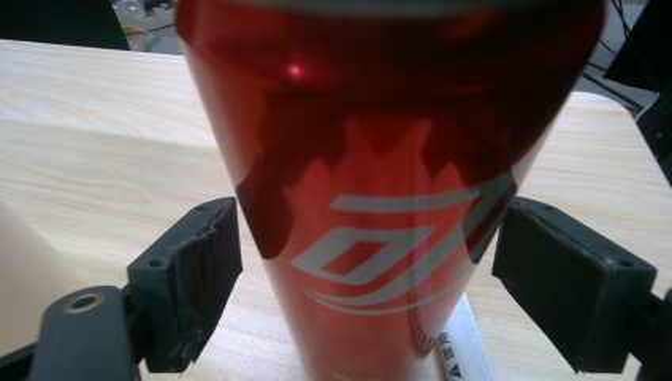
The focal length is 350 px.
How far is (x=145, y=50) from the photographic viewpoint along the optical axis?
5.330 feet

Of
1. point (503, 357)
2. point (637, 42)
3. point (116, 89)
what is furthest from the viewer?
point (637, 42)

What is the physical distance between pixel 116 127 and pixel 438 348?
263 millimetres

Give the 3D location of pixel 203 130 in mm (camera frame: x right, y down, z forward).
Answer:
(-96, -43, 251)

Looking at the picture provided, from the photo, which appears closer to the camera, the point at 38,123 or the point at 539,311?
the point at 539,311

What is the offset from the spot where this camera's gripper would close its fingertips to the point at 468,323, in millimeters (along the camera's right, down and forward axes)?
(47, 49, 31)

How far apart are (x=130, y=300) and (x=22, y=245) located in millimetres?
76

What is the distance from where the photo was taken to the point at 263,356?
148 millimetres

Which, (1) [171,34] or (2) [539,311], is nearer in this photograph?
(2) [539,311]

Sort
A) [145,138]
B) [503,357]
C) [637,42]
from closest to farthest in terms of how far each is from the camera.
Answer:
[503,357]
[145,138]
[637,42]

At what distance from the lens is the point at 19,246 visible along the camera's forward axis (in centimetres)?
10.8

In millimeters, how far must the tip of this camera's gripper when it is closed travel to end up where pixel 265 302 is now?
82

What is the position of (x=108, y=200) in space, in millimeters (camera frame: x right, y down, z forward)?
(-139, 6, 210)

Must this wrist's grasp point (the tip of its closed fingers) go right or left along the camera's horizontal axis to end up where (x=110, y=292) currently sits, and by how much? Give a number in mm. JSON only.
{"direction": "left", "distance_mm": 49}

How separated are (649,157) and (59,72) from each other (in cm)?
47.4

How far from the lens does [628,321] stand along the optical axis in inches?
2.56

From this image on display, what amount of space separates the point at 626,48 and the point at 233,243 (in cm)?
139.0

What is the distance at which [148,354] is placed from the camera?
6.7 cm

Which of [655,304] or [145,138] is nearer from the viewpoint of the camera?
[655,304]

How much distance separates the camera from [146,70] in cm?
31.2

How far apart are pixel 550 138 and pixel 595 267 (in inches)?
7.91

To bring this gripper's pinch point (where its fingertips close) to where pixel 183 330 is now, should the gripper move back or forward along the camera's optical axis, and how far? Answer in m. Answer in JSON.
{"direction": "back", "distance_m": 0.044}

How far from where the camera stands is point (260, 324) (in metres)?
0.157

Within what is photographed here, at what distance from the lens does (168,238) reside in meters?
0.073

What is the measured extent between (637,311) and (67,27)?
5.416 ft

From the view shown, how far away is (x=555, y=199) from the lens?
0.200m

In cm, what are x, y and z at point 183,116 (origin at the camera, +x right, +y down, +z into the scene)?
(-11.7, -5.7, 26.4)
